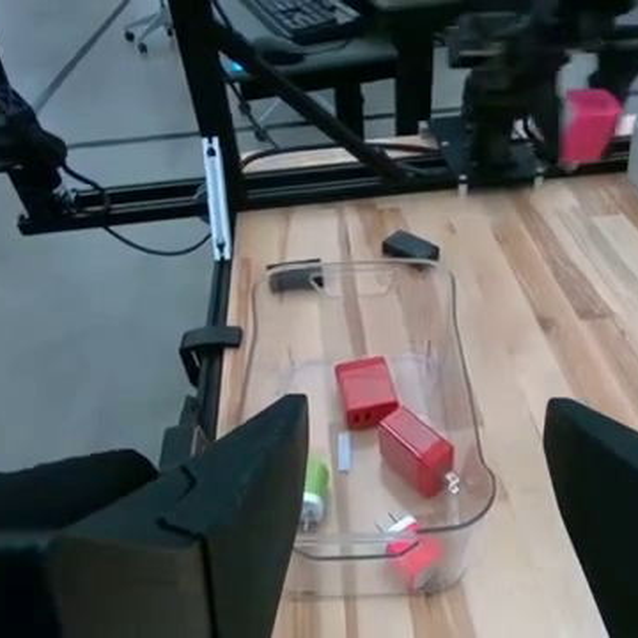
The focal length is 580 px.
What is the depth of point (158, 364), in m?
1.83
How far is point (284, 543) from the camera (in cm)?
8.9
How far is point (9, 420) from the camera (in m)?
1.68
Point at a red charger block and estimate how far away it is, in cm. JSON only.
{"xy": [367, 397], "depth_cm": 48.9}
